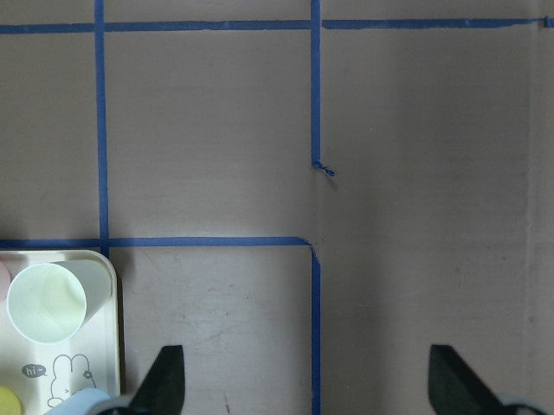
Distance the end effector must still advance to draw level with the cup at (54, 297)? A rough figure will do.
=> About 27 centimeters.
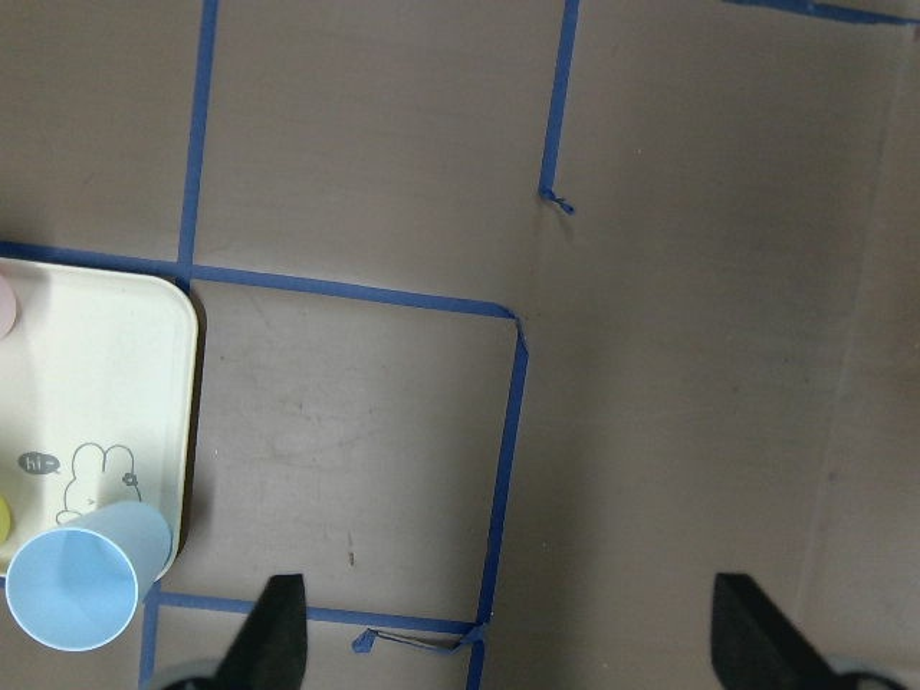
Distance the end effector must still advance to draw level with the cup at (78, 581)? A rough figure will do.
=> About 26 centimeters.
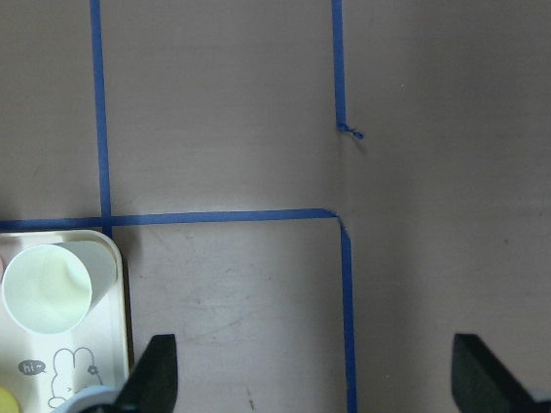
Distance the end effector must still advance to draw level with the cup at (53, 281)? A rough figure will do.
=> About 28 centimeters.
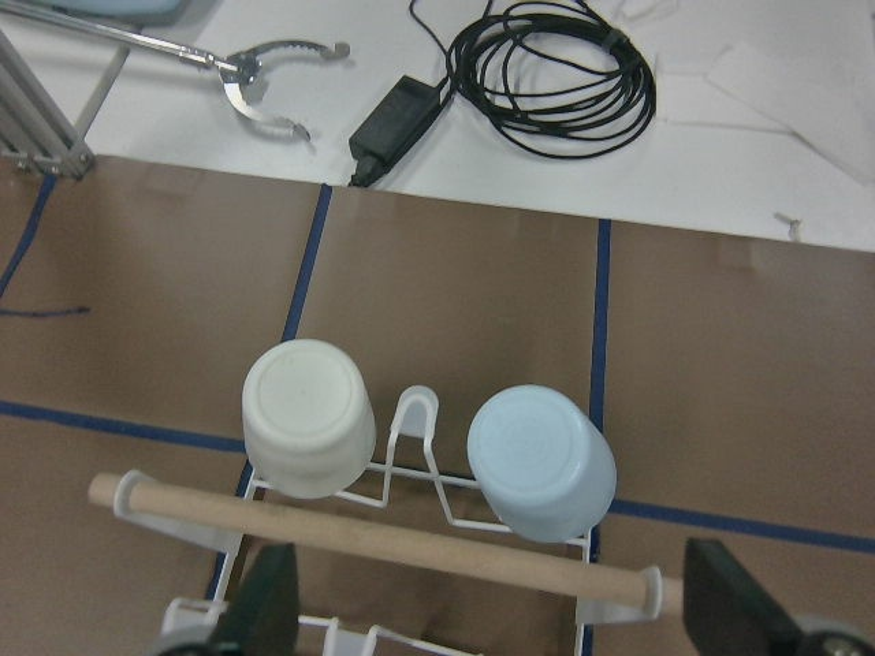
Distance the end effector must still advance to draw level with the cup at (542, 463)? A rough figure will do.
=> About 13 centimeters.
